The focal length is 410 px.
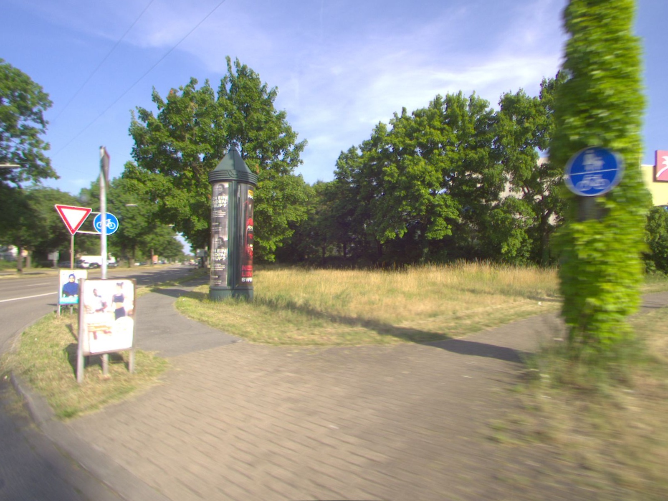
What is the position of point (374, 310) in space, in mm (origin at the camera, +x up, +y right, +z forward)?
(-1495, 1047, 10493)

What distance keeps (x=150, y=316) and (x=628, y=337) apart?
10.9 metres

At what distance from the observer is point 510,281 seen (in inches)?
747

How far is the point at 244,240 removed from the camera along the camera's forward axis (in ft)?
46.5

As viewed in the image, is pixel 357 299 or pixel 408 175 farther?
pixel 408 175

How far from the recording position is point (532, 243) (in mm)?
28685

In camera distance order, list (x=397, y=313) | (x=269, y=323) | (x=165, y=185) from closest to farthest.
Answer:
(x=269, y=323), (x=397, y=313), (x=165, y=185)

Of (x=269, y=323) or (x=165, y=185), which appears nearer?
(x=269, y=323)

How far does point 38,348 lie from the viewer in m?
7.02

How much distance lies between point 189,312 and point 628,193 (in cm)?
1041

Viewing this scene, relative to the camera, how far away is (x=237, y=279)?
13929 mm

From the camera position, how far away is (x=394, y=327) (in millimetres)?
8677

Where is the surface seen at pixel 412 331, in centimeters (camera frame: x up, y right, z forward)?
(-153, 153, 798)

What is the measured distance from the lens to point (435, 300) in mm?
12537

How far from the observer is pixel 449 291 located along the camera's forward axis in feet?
50.9

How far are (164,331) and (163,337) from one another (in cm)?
80

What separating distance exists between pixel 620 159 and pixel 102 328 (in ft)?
21.6

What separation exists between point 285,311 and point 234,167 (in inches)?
238

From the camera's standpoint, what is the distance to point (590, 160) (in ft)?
16.6

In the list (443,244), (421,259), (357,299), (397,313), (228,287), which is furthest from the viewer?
(443,244)

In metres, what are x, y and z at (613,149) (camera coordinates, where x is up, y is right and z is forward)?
(1.19, 3.43, 5.04)

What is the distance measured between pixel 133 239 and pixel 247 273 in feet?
184

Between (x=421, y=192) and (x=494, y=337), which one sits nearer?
(x=494, y=337)
